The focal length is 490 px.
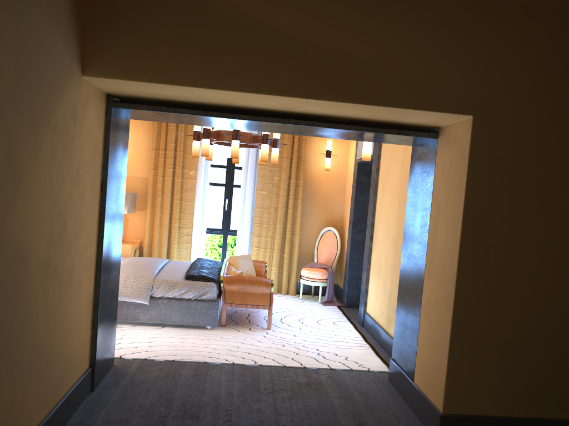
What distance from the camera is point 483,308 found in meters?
3.31

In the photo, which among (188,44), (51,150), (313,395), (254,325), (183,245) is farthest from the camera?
(183,245)

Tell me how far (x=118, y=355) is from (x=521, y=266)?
11.2ft

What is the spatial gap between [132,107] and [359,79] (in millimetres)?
1638

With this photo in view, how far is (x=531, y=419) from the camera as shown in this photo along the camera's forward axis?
3368mm

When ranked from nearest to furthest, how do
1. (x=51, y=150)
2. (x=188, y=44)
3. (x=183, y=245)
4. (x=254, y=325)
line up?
(x=51, y=150)
(x=188, y=44)
(x=254, y=325)
(x=183, y=245)

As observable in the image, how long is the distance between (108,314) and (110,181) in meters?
1.07

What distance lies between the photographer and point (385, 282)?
556 cm

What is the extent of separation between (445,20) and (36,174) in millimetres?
2604

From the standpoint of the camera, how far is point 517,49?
322cm

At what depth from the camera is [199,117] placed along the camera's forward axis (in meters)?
3.69

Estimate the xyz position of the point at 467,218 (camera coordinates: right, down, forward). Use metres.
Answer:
(1.21, -0.03, 3.26)

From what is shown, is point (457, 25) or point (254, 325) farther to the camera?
point (254, 325)

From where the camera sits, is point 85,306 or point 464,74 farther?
point 85,306

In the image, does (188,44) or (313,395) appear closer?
(188,44)

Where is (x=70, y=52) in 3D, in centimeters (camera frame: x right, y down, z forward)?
(-121, -96, 277)

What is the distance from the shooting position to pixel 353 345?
17.7ft

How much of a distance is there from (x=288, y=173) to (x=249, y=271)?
1.78 m

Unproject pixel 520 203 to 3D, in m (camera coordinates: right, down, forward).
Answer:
(1.57, -0.13, 3.29)

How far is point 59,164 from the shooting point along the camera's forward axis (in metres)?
2.74

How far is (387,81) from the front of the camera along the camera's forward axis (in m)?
3.16

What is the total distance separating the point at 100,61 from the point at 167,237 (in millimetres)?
4842

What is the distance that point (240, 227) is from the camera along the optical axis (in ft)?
25.7
